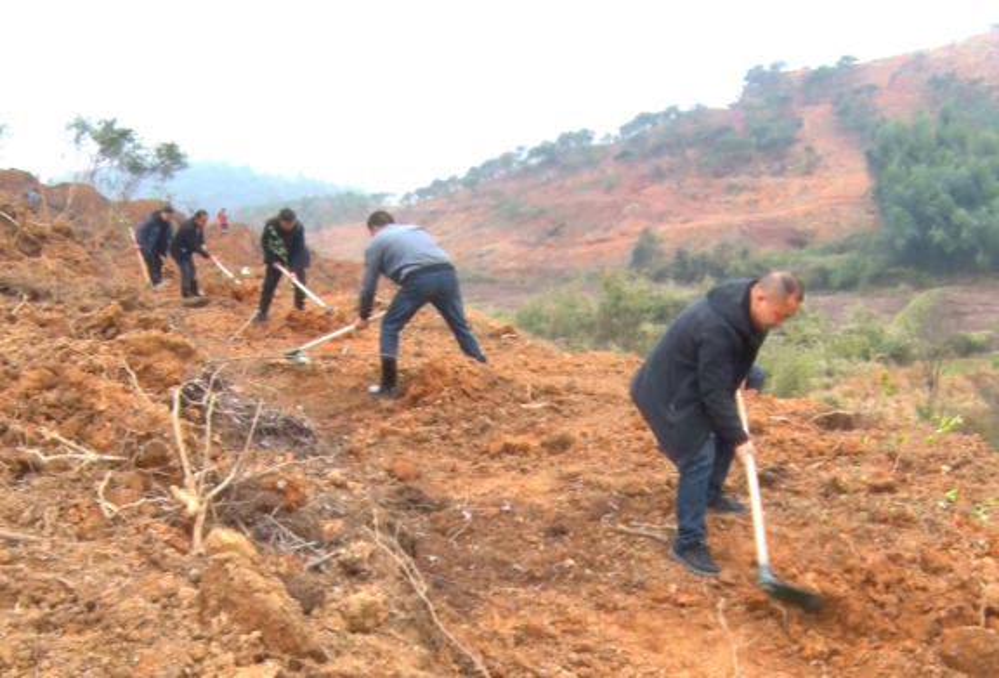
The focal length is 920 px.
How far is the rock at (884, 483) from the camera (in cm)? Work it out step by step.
Endpoints: (866, 483), (898, 482)
Real span: about 15.3 cm
Apparent span = sqrt((898 - 866)^2 + (483 - 482)^2) = 32 px
Depth = focal length * real span / apparent span = 920 * 15.3 / 32 = 439.9 cm
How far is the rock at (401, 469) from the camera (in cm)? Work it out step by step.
Endpoints: (386, 470), (420, 470)
Real span: about 17.3 cm
Apparent span = 420 - 386 = 34 px
Depth = focal length * real span / apparent span = 920 * 17.3 / 34 = 468.1 cm
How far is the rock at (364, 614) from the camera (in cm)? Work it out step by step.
Endpoints: (340, 611), (389, 611)
Real span: about 14.1 cm
Apparent span = 389 - 340 = 49 px
Depth = focal length * real span / apparent span = 920 * 14.1 / 49 = 264.7 cm
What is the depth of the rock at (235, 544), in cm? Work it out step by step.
Endpoints: (204, 544), (257, 550)
Real span: about 15.6 cm
Apparent span = sqrt((257 - 204)^2 + (550 - 544)^2) = 53 px
Depth = focal length * real span / apparent span = 920 * 15.6 / 53 = 270.8 cm
